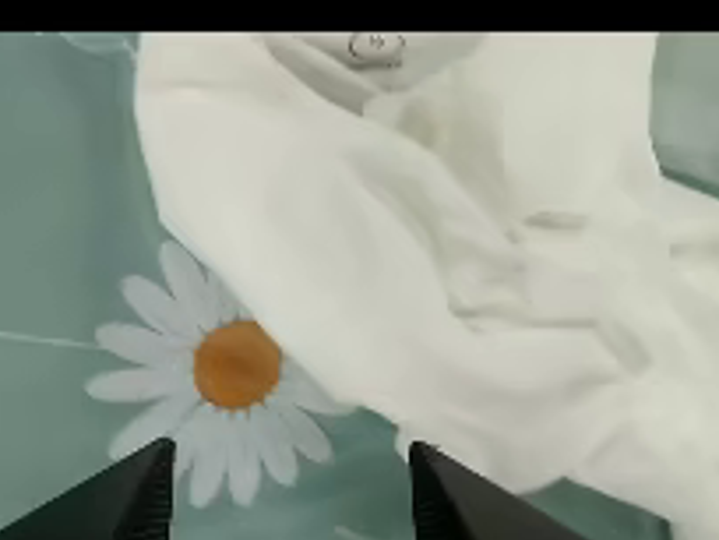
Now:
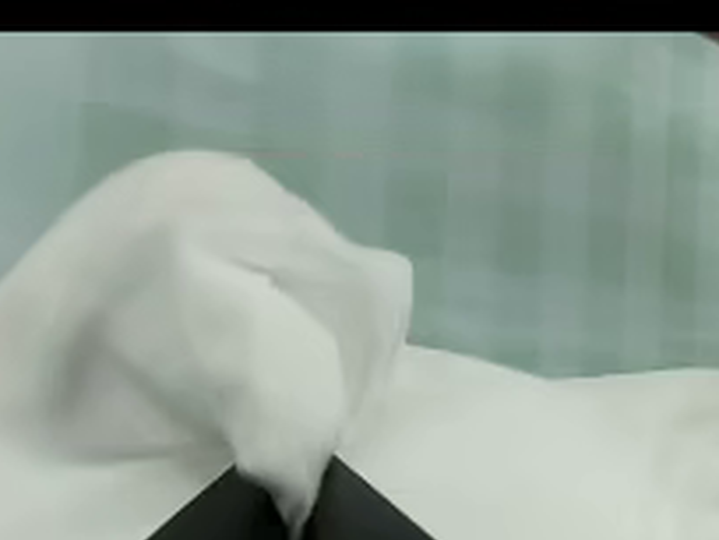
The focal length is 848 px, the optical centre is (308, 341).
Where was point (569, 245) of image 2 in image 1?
out of view
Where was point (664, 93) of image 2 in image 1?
out of view
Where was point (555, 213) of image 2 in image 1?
out of view
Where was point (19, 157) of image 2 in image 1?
out of view
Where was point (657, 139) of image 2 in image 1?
out of view
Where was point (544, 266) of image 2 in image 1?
out of view
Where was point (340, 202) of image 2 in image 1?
out of view
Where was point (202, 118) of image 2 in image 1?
out of view
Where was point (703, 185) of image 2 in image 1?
out of view
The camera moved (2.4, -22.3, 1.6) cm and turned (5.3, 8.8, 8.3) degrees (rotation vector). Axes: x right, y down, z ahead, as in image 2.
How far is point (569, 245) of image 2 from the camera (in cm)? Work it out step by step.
In image 1: out of view, so can't triangulate
Estimated depth ≈ 49.0 cm
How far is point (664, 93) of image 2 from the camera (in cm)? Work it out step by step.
In image 1: out of view, so can't triangulate
Estimated depth ≈ 54.3 cm
